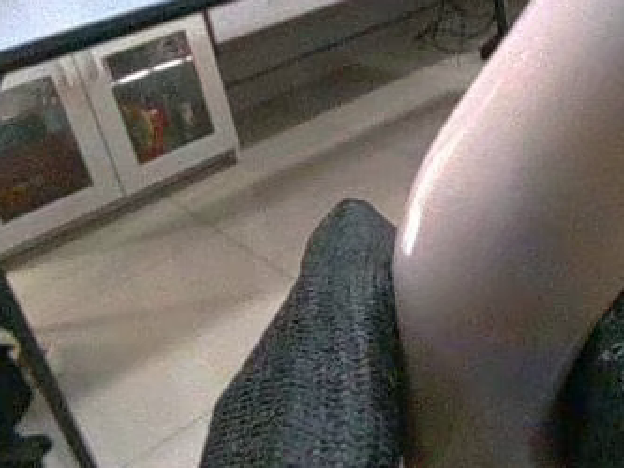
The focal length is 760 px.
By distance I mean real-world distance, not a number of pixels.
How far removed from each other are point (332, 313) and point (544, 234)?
0.065ft

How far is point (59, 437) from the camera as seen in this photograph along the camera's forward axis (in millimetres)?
1273

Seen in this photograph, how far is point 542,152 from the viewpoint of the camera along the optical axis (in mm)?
63

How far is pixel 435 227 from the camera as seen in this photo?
72 millimetres

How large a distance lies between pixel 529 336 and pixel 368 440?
0.020 meters

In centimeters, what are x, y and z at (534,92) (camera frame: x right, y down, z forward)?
(1.9, -1.2, 6.2)

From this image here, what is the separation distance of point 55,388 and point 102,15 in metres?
0.486

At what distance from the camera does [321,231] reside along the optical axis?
0.102 metres

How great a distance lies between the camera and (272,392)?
6.2 centimetres

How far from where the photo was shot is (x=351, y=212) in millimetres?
100

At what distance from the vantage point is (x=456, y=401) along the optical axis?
73mm

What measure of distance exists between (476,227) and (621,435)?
0.021 meters

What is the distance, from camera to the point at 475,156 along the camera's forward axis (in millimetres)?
67

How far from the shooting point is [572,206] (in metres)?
0.064

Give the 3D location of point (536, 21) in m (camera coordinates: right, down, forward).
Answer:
(0.020, -0.019, 0.066)

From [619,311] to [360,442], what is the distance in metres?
0.027

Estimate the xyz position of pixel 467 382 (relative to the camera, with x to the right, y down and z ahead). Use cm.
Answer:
(1.5, 1.4, 7.2)
